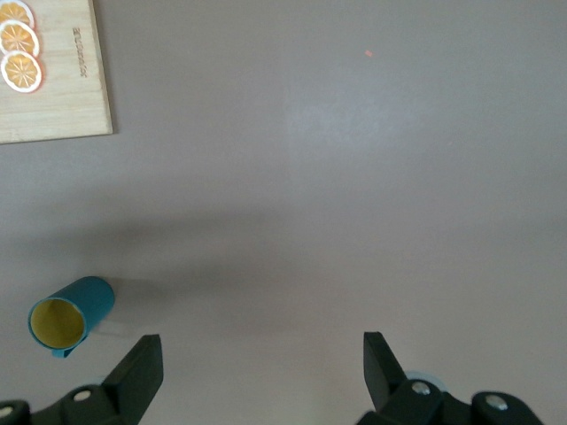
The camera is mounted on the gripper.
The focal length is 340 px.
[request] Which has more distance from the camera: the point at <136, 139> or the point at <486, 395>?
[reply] The point at <136, 139>
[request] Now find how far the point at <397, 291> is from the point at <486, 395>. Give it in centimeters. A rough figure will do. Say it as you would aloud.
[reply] Fifty-one centimetres
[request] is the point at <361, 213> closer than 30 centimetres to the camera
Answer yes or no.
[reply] No
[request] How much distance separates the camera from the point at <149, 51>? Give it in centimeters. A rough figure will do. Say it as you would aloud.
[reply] Fifty-two centimetres
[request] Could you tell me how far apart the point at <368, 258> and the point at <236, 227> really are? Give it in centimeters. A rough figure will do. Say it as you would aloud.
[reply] Twenty-three centimetres
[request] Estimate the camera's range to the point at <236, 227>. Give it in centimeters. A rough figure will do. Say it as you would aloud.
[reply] Fifty-seven centimetres
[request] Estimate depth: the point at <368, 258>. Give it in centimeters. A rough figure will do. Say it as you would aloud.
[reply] Fifty-eight centimetres
